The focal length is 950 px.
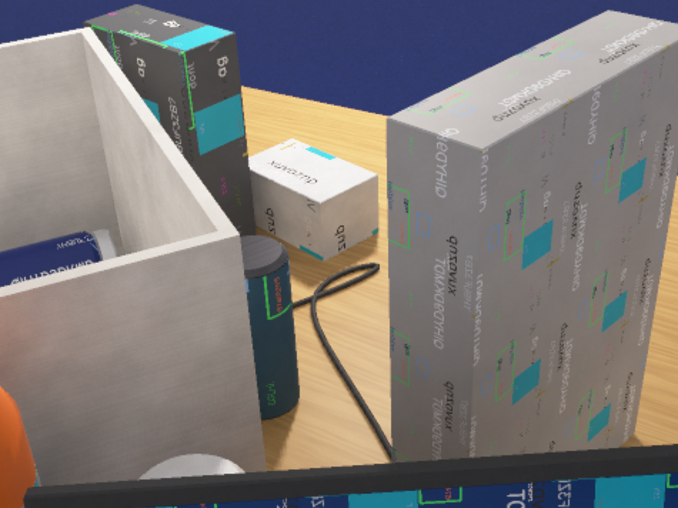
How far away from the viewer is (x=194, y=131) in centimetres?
82.9

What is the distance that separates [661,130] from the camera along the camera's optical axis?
0.540 meters

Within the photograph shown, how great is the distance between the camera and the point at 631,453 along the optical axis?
0.395 metres

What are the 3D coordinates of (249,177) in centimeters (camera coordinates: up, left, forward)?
(7.2, 8.5, 89.8)

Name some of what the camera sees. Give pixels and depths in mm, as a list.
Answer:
- box [534, 241]: 480 mm

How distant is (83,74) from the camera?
830 millimetres

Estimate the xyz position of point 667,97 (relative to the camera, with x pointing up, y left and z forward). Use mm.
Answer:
(84, -177, 530)

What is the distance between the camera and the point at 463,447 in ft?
1.686

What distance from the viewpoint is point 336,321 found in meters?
0.811

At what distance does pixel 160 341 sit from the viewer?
521 millimetres

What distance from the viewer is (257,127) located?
115.6 cm
